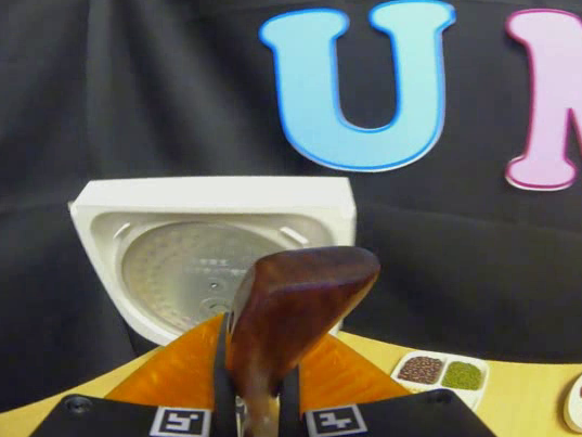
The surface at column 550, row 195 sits 43.7 cm from the camera.
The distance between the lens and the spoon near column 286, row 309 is 7.7 cm.
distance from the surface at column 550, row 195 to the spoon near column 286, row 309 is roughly 54.7 cm
